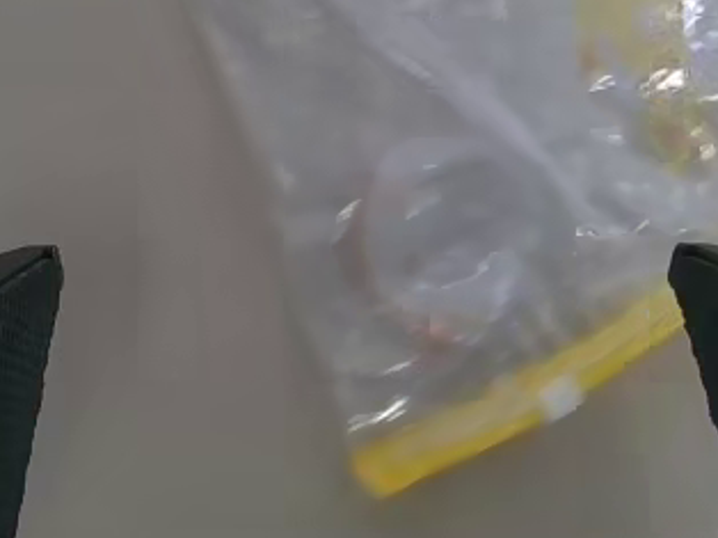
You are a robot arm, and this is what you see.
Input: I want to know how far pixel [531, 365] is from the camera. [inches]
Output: 7.2 in.
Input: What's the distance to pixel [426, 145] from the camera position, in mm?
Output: 181 mm.
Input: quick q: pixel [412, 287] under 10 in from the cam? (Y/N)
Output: Y.
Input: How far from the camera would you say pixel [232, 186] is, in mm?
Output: 151 mm.
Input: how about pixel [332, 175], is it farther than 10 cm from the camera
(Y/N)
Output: Y.
